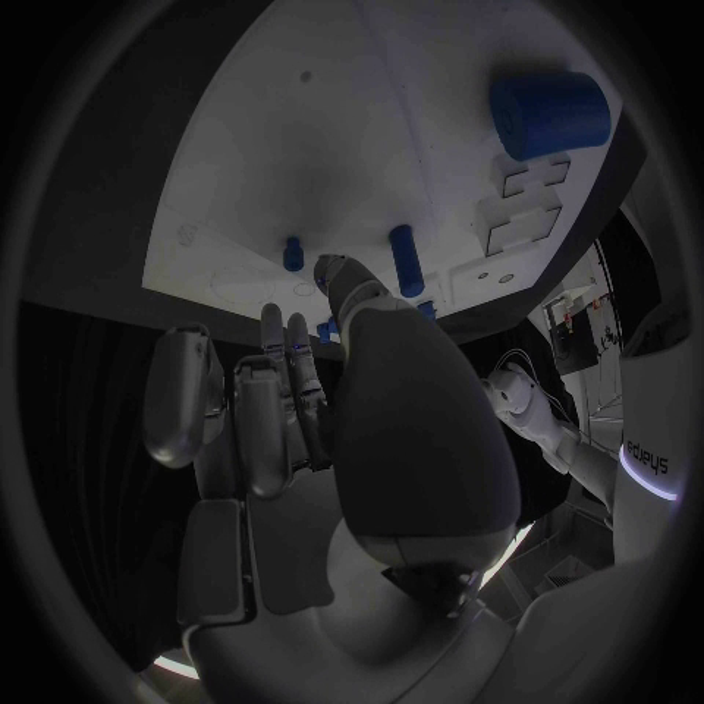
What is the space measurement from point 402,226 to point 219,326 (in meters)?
0.243

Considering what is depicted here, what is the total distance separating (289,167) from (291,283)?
0.379ft

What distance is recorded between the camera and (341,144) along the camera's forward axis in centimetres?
6.7

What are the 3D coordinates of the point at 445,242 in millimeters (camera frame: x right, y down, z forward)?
(89, -79, 157)

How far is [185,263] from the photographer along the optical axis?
0.121 meters

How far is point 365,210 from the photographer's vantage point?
10.3 cm

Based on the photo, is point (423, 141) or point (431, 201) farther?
point (431, 201)

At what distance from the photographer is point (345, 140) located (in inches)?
2.58

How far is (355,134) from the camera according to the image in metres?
0.063

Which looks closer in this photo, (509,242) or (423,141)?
(423,141)

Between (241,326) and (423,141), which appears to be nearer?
(423,141)

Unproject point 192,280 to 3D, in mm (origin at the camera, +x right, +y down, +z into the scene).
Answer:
(-141, -50, 142)

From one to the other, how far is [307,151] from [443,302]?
0.264m

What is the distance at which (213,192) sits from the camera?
71mm

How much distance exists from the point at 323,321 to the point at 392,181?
0.675 ft

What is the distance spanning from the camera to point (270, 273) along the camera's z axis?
0.534 feet

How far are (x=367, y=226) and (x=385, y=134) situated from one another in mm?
52

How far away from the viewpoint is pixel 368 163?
0.077 m

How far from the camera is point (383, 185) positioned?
3.50 inches

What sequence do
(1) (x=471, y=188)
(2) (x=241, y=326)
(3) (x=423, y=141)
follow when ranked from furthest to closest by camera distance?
(2) (x=241, y=326), (1) (x=471, y=188), (3) (x=423, y=141)

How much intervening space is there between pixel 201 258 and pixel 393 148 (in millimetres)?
147

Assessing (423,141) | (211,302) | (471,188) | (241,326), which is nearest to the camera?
(423,141)

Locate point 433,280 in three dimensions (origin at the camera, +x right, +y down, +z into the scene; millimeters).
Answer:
(97, -63, 205)
